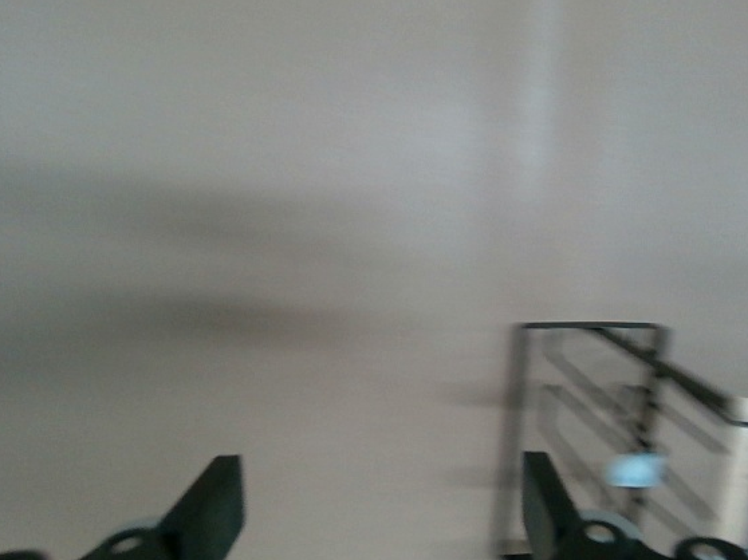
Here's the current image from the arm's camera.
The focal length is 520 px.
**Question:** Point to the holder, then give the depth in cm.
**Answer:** column 594, row 433, 46.8 cm

